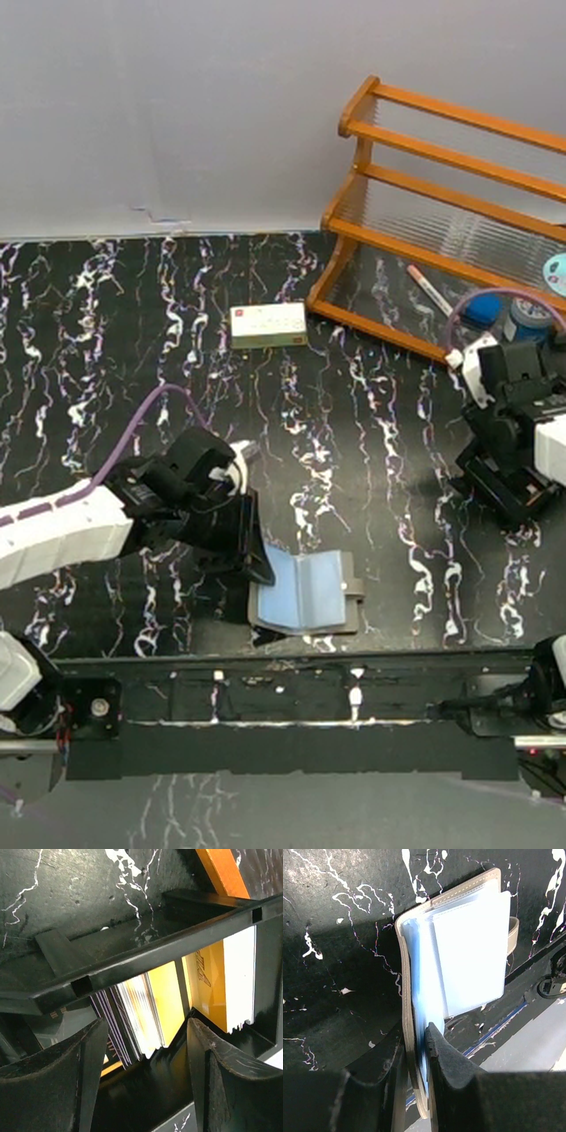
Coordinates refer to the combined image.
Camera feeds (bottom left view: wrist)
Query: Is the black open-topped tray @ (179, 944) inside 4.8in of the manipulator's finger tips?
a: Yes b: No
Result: a
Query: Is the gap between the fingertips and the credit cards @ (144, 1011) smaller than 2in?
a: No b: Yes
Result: b
